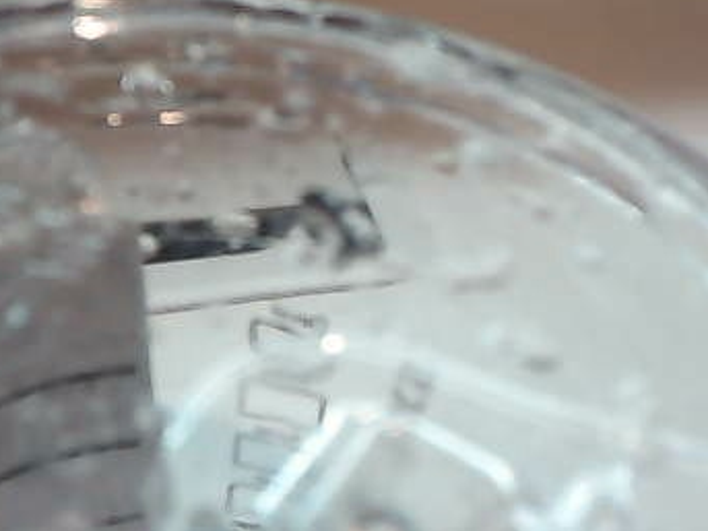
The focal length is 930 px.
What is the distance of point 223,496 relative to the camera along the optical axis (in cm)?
17.0

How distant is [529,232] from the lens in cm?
23.4

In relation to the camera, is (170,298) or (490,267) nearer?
(170,298)

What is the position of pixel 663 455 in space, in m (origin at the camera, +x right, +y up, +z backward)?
(0.062, -0.038, -0.193)

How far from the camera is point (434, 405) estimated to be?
192 millimetres

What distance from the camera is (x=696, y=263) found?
0.770 ft

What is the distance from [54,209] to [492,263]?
105 mm

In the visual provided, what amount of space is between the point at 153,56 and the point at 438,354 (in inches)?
5.09

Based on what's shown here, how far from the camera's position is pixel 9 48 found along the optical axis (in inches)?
10.26

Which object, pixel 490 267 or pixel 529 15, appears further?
pixel 529 15

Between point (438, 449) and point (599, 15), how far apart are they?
191 millimetres

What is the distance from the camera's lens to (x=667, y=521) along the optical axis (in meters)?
0.183

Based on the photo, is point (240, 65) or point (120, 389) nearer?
point (120, 389)

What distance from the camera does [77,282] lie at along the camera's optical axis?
7.96 inches

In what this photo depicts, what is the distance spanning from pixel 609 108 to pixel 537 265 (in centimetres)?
7.4

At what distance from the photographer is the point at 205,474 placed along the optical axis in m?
0.173

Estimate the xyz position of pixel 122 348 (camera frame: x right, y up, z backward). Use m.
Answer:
(-0.048, -0.017, -0.191)

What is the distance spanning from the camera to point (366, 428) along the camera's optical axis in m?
0.186

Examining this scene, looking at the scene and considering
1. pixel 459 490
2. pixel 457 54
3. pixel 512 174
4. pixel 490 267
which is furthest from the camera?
pixel 457 54

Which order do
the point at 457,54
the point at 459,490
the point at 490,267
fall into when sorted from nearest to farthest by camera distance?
the point at 459,490, the point at 490,267, the point at 457,54

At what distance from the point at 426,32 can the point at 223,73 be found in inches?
2.68

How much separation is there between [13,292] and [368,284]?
0.078 meters

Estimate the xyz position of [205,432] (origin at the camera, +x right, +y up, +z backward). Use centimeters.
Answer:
(-2.9, -3.2, -17.9)
